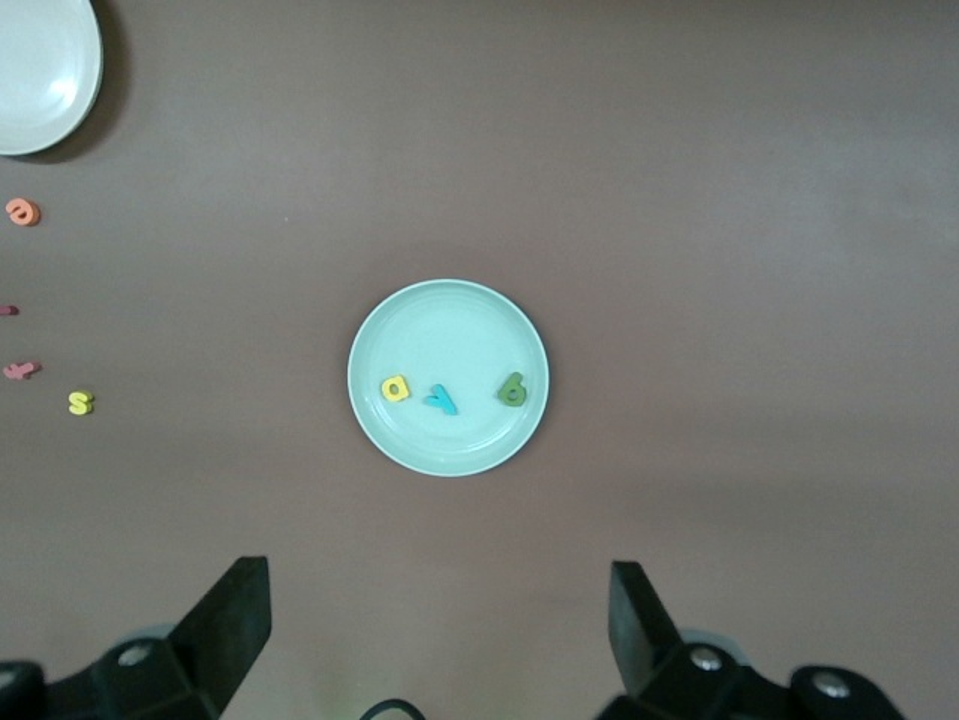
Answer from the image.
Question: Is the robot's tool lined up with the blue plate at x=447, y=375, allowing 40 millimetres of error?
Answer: yep

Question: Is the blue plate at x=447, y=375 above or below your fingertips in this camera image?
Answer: above

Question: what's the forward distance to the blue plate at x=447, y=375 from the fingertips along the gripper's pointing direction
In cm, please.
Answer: 43.0 centimetres

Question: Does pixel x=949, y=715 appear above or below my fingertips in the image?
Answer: below

